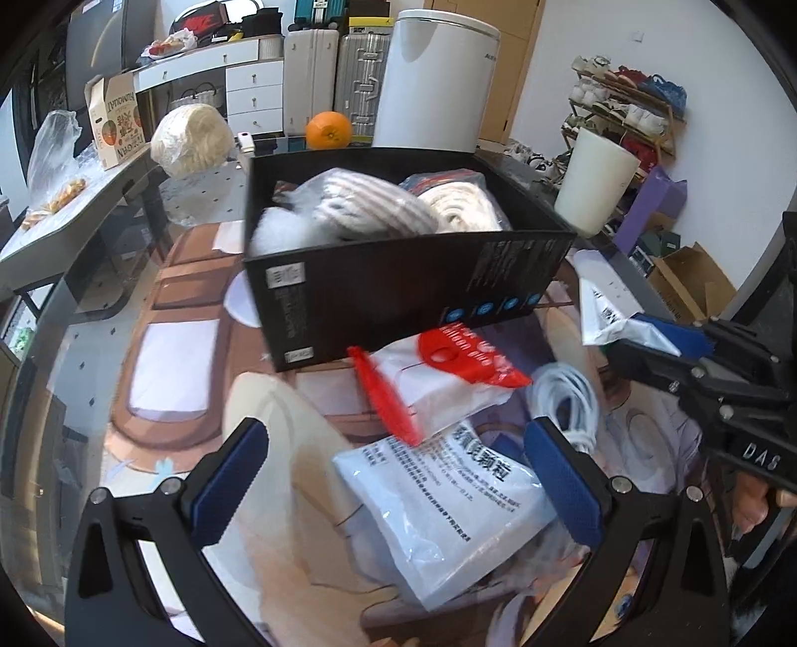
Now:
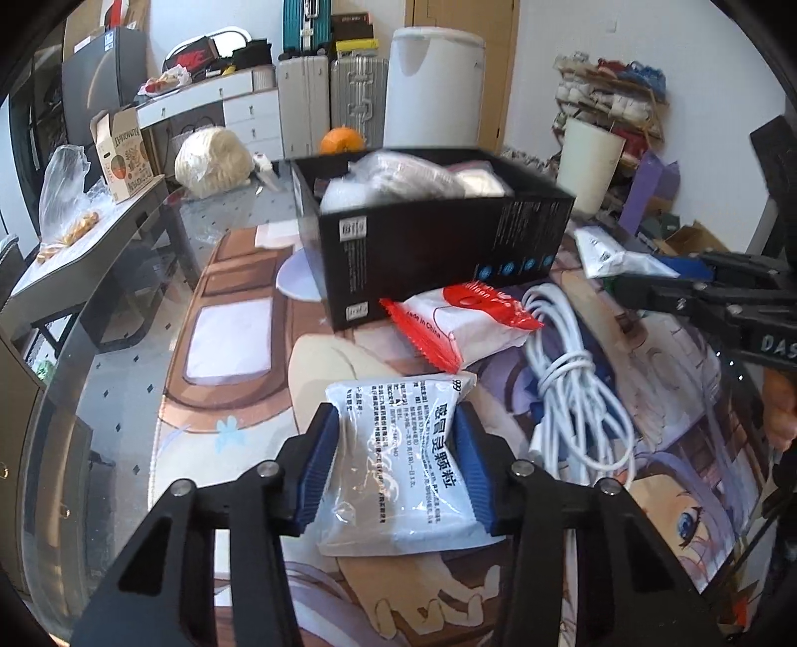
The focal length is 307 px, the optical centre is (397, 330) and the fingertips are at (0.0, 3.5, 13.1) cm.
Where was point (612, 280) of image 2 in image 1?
[607, 346]
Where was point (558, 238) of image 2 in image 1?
[549, 276]
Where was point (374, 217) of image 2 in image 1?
[313, 260]
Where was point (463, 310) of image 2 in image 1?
[432, 373]
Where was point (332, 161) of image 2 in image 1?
[301, 161]
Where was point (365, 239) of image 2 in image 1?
[303, 285]
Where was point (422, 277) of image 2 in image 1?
[382, 322]
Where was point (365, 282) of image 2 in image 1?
[307, 329]
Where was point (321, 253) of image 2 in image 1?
[253, 295]
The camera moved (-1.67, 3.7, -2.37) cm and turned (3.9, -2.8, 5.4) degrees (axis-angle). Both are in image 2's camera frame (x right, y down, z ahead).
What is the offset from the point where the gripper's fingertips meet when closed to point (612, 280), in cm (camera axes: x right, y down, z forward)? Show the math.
In image 1: (607, 346)
Lens distortion: too large to triangulate
Estimated depth ≈ 12.6 cm
Right of the camera ≈ 11.0 cm
Down from the camera ≈ -2.5 cm
Offset = (right, down, depth) - fingertips = (11.0, -2.5, 12.6) - (0.0, 3.5, 13.1) = (11.0, -6.0, -0.5) cm
Between the fingers? no
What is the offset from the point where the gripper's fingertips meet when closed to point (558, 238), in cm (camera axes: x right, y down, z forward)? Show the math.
In image 1: (549, 276)
Lens distortion: too large to triangulate
Estimated depth ≈ 19.9 cm
Right of the camera ≈ 12.0 cm
Down from the camera ≈ -6.9 cm
Offset = (right, down, depth) - fingertips = (12.0, -6.9, 19.9) - (0.0, 3.5, 13.1) = (12.0, -10.4, 6.8) cm
Between the fingers? no
